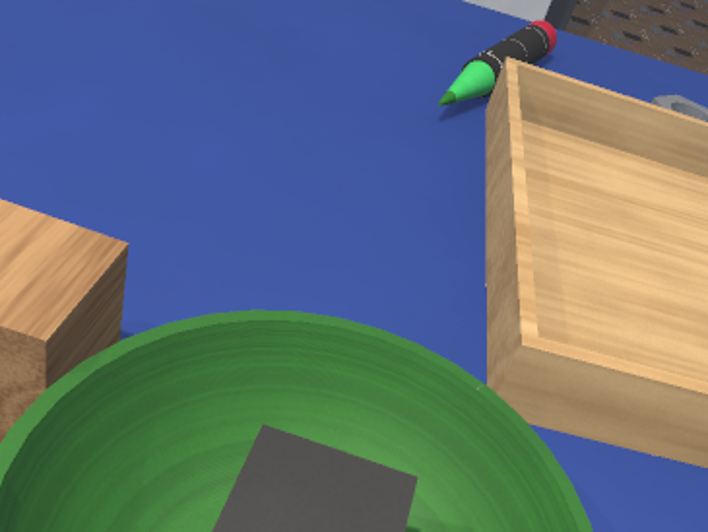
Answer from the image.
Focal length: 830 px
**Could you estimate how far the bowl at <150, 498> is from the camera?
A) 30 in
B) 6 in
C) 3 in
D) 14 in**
B)

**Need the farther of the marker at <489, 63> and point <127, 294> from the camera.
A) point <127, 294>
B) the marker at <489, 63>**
B)

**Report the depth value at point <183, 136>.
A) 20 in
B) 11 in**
B)

